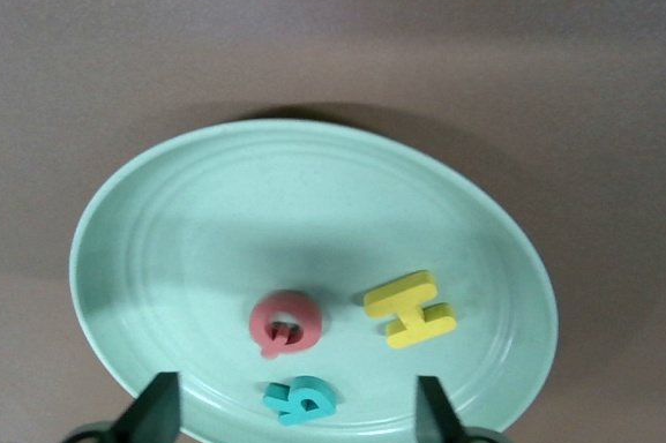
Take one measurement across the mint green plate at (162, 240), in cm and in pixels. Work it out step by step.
Actual size ≈ 18.9 cm
Edge pixels: (71, 244), (555, 351)
Apparent size = sqrt((555 - 71)^2 + (351 - 244)^2) = 496 px
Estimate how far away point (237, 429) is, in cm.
24.7
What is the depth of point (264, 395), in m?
0.24
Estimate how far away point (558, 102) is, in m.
0.15
